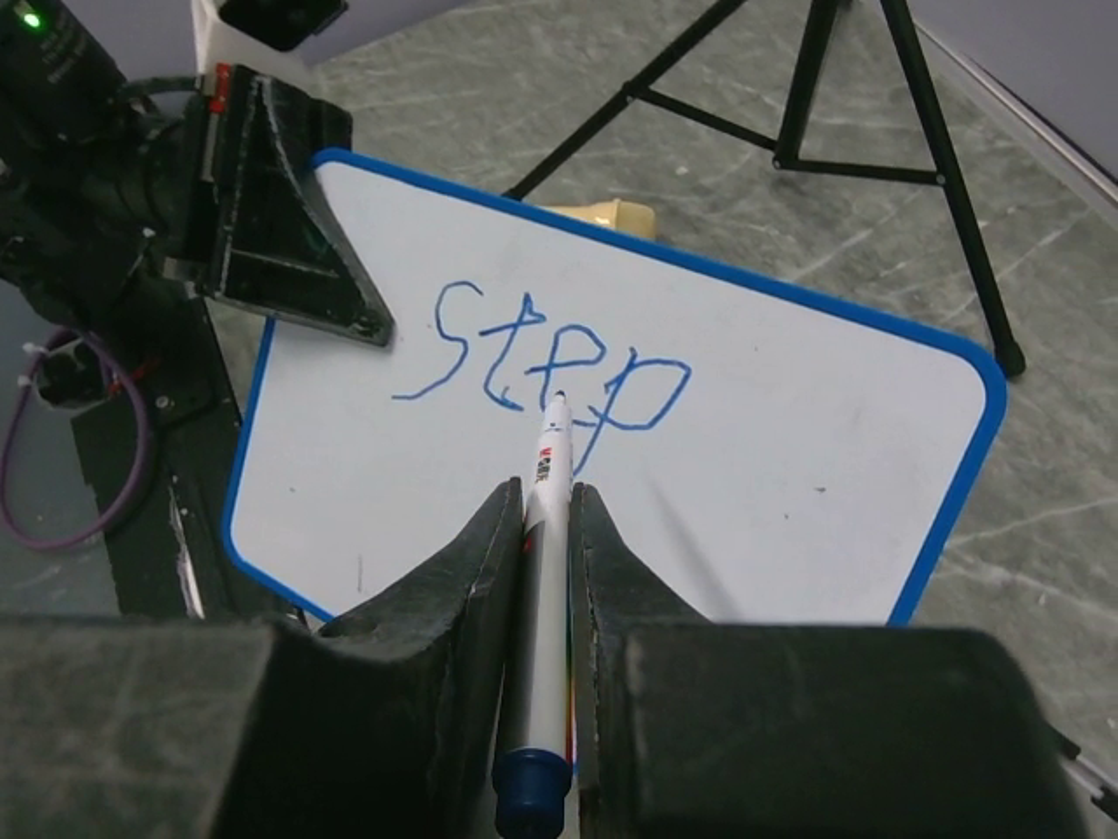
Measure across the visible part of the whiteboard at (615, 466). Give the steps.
Real size: about 29.4 cm
Opposite edges: (259, 362), (934, 560)
Size in pixels = sqrt((934 - 259)^2 + (560 - 362)^2) = 703 px
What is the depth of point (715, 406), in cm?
24.6
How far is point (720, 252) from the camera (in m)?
0.579
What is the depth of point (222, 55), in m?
0.289
